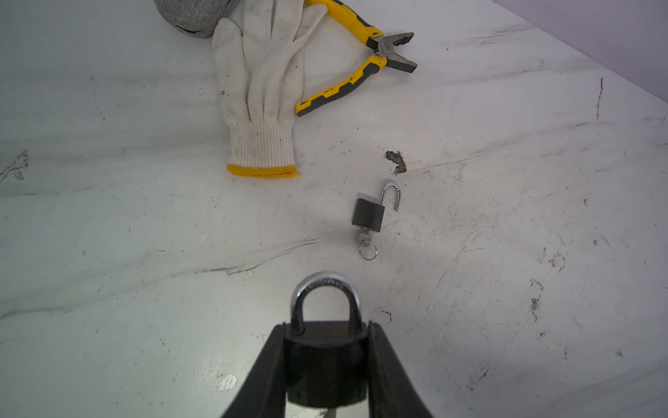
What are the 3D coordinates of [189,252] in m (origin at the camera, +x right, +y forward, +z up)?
(-0.134, 0.227, -0.042)

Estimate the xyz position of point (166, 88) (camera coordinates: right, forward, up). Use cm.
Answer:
(-16.4, 23.8, 11.1)

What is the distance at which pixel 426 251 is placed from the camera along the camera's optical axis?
0.280 metres

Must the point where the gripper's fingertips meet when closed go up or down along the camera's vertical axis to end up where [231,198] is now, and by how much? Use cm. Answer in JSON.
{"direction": "up", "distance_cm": 5.8}

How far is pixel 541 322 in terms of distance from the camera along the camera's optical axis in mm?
304

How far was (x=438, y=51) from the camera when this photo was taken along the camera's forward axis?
1.029 feet

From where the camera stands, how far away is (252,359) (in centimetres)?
22.9

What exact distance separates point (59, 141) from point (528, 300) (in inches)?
21.26

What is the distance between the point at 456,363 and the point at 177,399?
293 millimetres

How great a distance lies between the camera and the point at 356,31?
0.279 metres

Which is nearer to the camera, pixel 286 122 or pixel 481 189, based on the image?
pixel 286 122

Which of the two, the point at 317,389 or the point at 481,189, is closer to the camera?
the point at 317,389

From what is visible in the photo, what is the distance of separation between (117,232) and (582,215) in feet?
1.887

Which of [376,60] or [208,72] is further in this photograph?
[376,60]

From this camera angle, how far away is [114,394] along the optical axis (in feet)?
0.669

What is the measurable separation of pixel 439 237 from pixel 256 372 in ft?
0.876

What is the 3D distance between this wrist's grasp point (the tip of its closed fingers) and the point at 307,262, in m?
0.157

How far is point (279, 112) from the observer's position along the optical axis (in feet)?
0.822

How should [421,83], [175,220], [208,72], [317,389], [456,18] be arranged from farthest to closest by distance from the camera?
[456,18] → [421,83] → [208,72] → [175,220] → [317,389]

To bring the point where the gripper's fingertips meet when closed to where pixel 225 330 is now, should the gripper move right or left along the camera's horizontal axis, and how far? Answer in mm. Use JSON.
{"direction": "left", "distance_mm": 98}

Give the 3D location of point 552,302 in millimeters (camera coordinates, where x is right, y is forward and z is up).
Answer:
(297, 311, -120)

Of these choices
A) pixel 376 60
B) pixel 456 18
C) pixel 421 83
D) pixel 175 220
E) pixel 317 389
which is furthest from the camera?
pixel 456 18

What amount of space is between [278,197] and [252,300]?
100 millimetres

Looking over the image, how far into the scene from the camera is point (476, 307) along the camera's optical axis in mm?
286

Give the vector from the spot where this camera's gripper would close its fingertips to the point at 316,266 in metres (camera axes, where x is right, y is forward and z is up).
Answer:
(-0.012, 0.157, -0.010)

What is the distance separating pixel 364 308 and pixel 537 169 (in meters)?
0.304

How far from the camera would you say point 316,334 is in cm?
8.6
